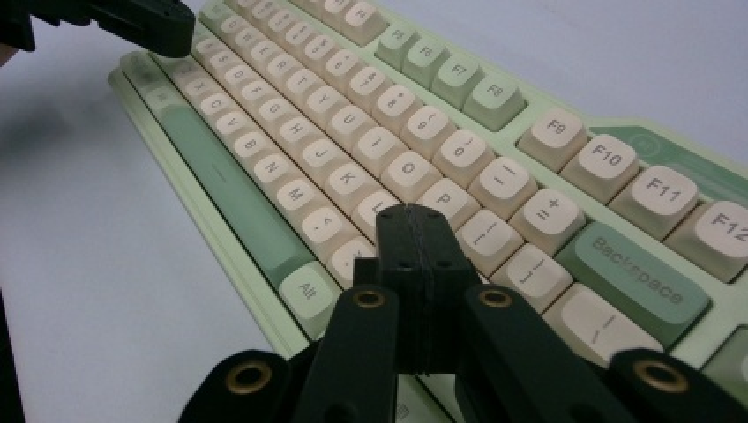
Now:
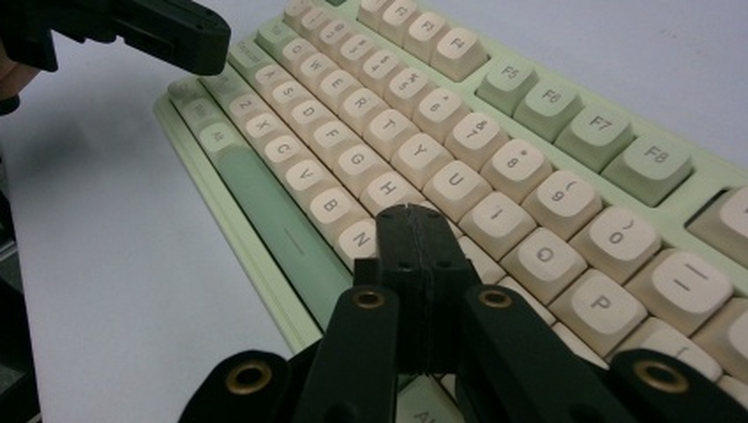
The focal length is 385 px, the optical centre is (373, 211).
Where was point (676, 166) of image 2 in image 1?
[507, 97]
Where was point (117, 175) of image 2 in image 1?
[76, 140]
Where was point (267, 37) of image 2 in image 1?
[208, 15]
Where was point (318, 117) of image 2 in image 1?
[246, 78]
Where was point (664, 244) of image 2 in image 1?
[498, 157]
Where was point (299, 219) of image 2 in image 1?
[224, 156]
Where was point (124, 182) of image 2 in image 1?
[83, 145]
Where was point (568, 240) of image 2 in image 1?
[430, 159]
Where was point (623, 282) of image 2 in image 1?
[464, 185]
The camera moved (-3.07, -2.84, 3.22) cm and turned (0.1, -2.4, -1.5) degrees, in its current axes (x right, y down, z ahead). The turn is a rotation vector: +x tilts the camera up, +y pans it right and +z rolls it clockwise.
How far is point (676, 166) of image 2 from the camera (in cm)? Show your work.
Match in image 1: (507, 97)
Lens distortion: small
With the camera's turn undone = (507, 97) rotated by (-0.1, 2.4, 1.5) degrees = (528, 100)
Shift in x = 528 − 676 = -148 px
Pixels from centre = 528 − 373 = 155 px
Depth = (focal length × move right − pixels from centre × move ahead) ÷ shift = (385 × (-3.07) − 155 × 3.22) ÷ (-148) = (-1181.95 − 499.1) ÷ (-148) = -1681.05 ÷ (-148) = 11.4 cm
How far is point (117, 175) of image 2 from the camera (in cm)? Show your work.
Match in image 1: (76, 140)
Lens distortion: small
With the camera's turn undone = (76, 140) rotated by (-0.1, 2.4, 1.5) degrees = (103, 136)
Shift in y = 136 − 175 = -39 px
Pixels from centre = 136 − 211 = -75 px
Depth = (focal length × move down − pixels from centre × move ahead) ÷ shift = (385 × (-2.84) − (-75) × 3.22) ÷ (-39) = (-1093.4 − (-241.5)) ÷ (-39) = -851.9 ÷ (-39) = 21.8 cm
